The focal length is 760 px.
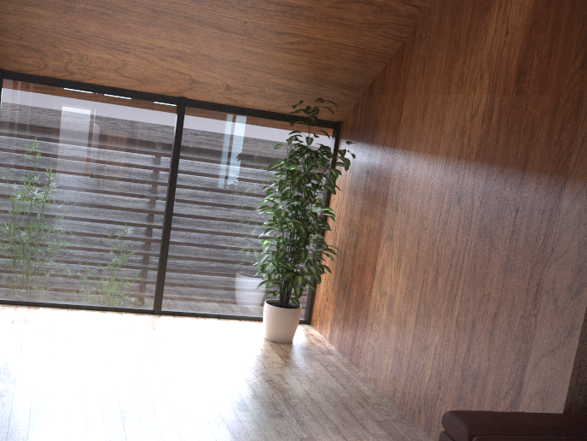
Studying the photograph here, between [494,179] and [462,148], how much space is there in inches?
15.0

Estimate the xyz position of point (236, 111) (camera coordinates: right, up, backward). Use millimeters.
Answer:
(-402, 768, -5415)

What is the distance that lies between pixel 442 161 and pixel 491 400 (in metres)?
1.34

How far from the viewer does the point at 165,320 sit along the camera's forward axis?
17.5 feet

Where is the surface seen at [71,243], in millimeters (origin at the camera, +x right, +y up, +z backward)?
(-1541, -158, -5245)

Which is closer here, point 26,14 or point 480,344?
point 480,344

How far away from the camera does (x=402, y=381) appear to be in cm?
426

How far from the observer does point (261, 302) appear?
18.8 ft

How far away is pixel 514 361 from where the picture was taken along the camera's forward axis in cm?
328

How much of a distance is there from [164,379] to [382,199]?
1.75 m

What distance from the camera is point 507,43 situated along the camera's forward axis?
11.9 ft

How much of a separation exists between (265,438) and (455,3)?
8.22 feet

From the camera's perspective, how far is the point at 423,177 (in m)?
4.29

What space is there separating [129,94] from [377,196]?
1821 mm

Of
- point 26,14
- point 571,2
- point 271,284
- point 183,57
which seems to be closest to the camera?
point 571,2

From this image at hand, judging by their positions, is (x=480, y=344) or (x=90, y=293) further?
(x=90, y=293)

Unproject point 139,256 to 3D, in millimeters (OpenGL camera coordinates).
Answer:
(-1100, -260, -5399)

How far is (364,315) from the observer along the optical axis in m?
4.86

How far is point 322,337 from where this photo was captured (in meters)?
5.52

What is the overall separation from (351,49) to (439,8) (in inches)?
26.7

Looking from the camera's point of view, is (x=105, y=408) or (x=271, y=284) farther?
(x=271, y=284)

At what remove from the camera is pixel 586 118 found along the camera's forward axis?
119 inches

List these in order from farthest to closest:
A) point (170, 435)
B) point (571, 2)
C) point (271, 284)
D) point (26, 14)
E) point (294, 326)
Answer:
point (271, 284) > point (294, 326) > point (26, 14) > point (170, 435) > point (571, 2)
